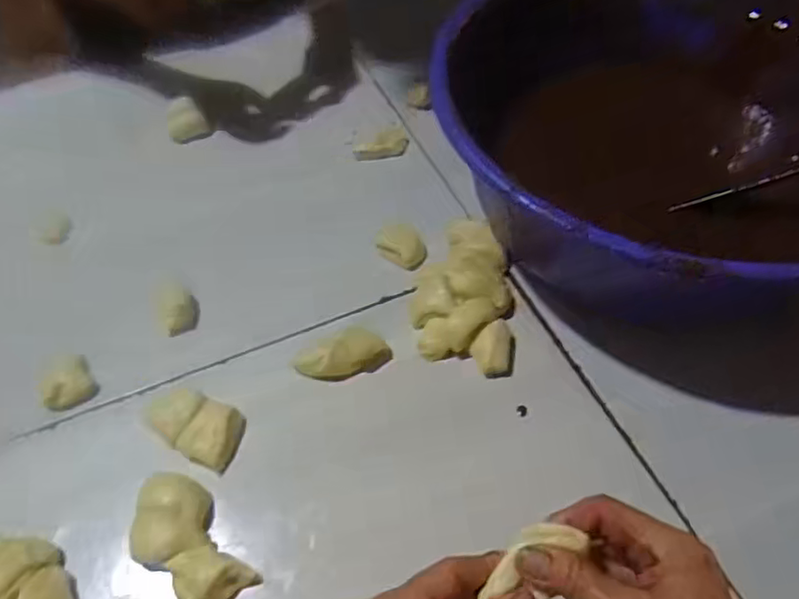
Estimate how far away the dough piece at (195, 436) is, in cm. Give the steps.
Endpoints: (147, 406), (238, 448)
Physical size ≈ 7.9 cm
Size in pixels = √((238 - 147)² + (448 - 406)²) = 100 px
Focal length ≈ 610 px
Distance = focal length × physical size / size in pixels = 610 × 7.9 / 100 = 48.2 cm
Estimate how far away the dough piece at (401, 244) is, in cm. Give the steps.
Endpoints: (376, 246), (426, 246)
Physical size ≈ 4.8 cm
Size in pixels = 426 - 376 = 50 px
Distance = focal length × physical size / size in pixels = 610 × 4.8 / 50 = 58.6 cm
